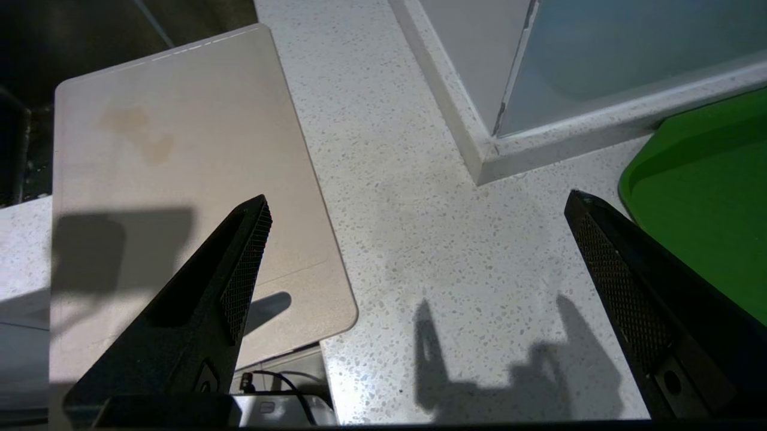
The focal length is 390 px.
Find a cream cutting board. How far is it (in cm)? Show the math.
Location: (168, 179)
Edges: (51, 254), (315, 175)
Size in the image = √((315 − 51)² + (254 − 175)²) = 276 px
Real size ≈ 25.3 cm
Distance = focal length × real size ÷ size in the image = 390 × 25.3 ÷ 276 = 35.8 cm
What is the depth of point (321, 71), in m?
0.433
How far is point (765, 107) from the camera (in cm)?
34.1
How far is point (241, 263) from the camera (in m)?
0.094
